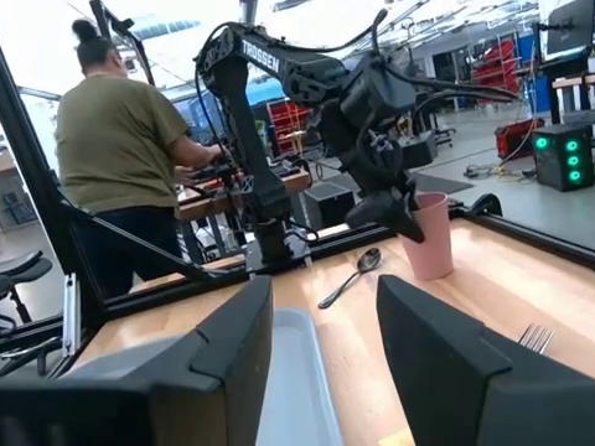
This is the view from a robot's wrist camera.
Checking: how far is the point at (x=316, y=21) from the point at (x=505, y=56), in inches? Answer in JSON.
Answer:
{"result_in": 101.9}
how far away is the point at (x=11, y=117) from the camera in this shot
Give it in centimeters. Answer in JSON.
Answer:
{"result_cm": 66.1}
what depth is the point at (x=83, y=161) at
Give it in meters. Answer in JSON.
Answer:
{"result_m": 1.334}
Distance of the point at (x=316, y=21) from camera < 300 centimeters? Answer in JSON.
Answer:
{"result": false}
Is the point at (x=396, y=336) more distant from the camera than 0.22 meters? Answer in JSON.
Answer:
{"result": false}
